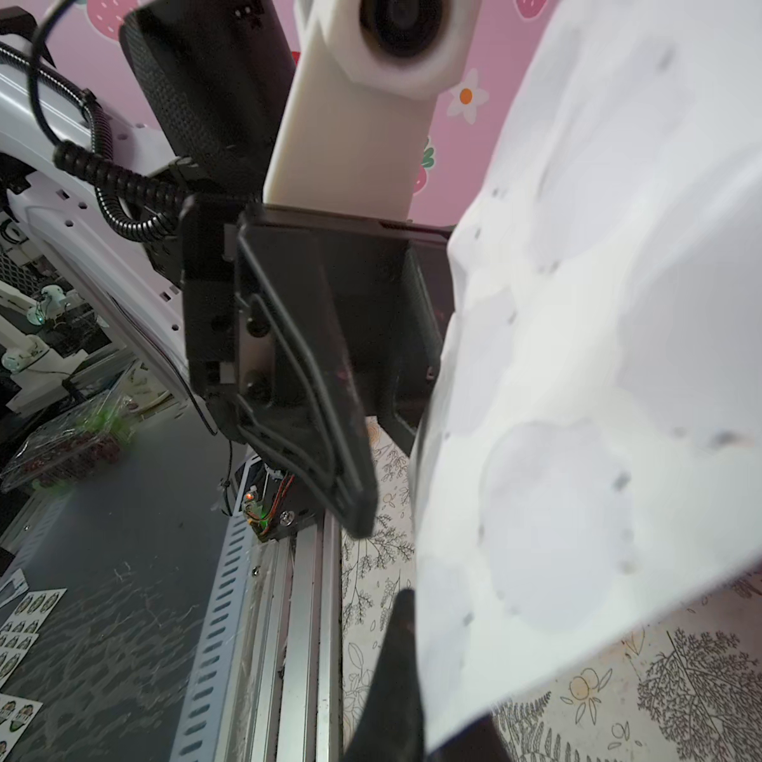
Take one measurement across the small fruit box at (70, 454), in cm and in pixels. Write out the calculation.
True size ≈ 10.9 cm
Edges: (52, 420), (84, 478)
Size in pixels = sqrt((84 - 52)^2 + (478 - 420)^2) = 66 px
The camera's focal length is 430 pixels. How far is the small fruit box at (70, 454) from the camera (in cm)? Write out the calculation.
Depth = focal length * true size / size in pixels = 430 * 10.9 / 66 = 71.0 cm
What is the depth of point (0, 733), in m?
0.38
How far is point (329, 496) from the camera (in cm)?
11.7
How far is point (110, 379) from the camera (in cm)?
110.1
